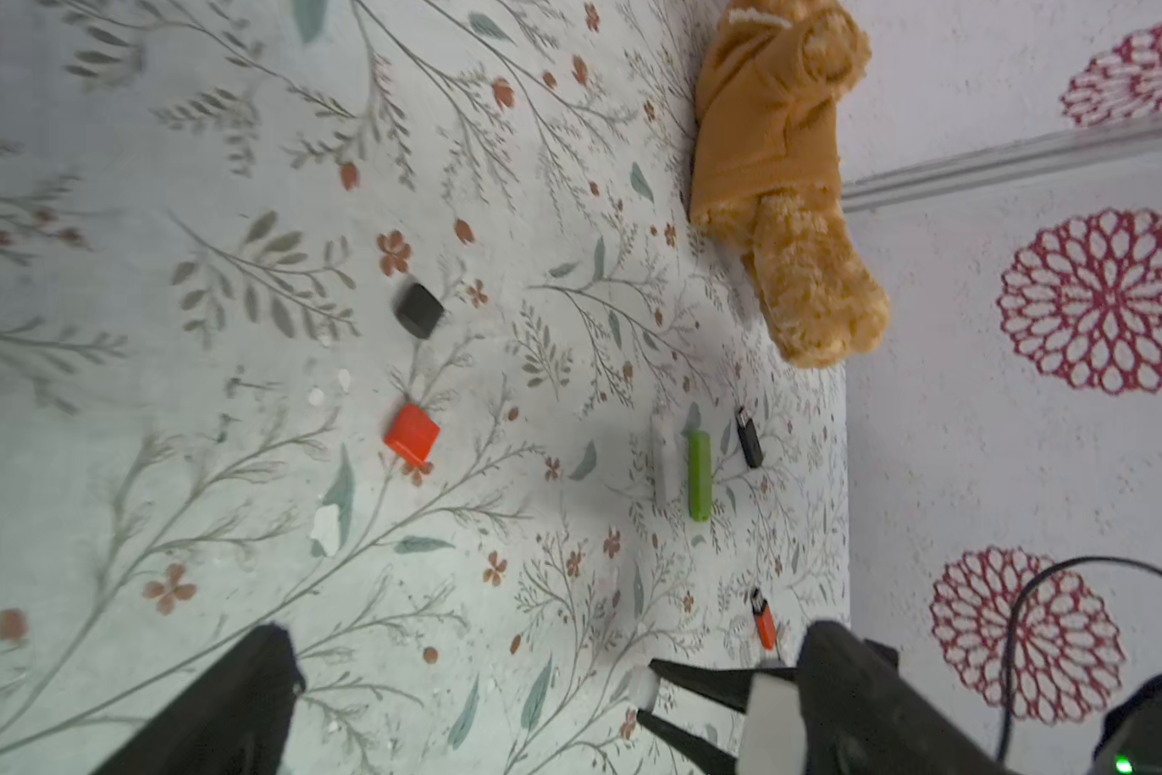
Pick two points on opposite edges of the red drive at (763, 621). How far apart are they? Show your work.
Actual size ≈ 5.5 cm
Endpoints: (755, 587), (771, 651)
Size in pixels = √((771 - 755)² + (651 - 587)²) = 66 px
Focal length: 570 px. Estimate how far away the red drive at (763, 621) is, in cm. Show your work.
Distance from the camera = focal length × actual size / size in pixels = 570 × 5.5 / 66 = 47.5 cm
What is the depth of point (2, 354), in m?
0.139
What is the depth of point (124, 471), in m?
0.156
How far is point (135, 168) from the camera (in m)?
0.163
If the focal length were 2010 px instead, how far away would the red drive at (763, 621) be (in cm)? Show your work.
Distance from the camera = focal length × actual size / size in pixels = 2010 × 5.5 / 66 = 167.5 cm
